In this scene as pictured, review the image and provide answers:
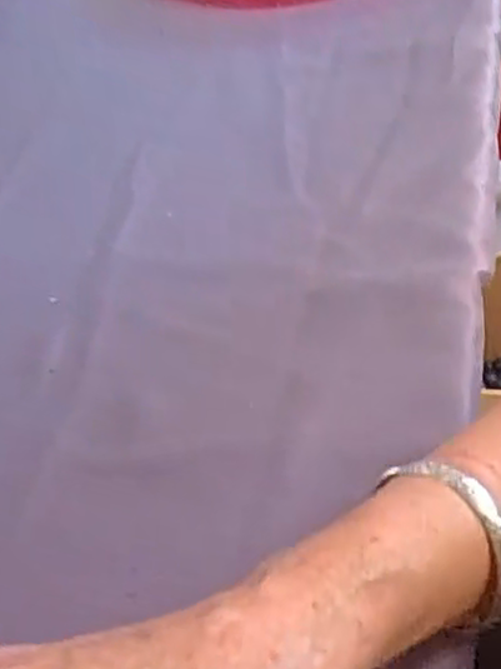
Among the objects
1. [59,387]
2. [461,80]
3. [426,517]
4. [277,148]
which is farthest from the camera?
[461,80]

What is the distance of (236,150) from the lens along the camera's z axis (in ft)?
1.692

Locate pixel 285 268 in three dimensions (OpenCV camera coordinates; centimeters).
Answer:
(1.8, -3.3, 45.6)

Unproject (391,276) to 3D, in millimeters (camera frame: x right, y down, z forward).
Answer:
(69, -28, 436)

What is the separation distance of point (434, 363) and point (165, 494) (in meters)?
0.130

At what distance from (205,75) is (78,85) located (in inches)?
3.33

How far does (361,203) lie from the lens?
1.558 feet

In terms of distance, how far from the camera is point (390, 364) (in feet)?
1.280

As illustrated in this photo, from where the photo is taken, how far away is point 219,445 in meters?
0.368

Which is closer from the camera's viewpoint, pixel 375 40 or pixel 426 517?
pixel 426 517

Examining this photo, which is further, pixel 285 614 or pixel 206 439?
pixel 206 439

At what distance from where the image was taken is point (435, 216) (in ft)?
1.523

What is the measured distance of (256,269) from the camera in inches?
18.05

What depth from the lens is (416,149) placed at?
0.515 m

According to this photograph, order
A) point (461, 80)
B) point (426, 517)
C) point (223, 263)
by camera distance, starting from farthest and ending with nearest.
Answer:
point (461, 80) → point (223, 263) → point (426, 517)

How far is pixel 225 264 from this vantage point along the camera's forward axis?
1.521 feet

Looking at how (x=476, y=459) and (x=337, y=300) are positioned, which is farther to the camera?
(x=337, y=300)

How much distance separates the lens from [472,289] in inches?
16.72

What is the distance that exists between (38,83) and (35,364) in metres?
0.270

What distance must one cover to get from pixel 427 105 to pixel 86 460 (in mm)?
309

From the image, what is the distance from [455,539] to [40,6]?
560 mm

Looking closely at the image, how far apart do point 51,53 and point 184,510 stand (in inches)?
15.86

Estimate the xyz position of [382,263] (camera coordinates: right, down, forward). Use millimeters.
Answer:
(66, -35, 443)
